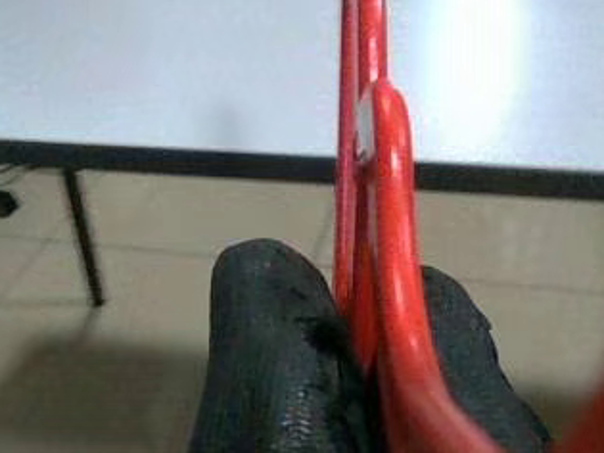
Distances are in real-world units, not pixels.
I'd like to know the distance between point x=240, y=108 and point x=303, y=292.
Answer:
292 millimeters
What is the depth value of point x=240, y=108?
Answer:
363 millimeters
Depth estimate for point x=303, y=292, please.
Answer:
79 millimeters
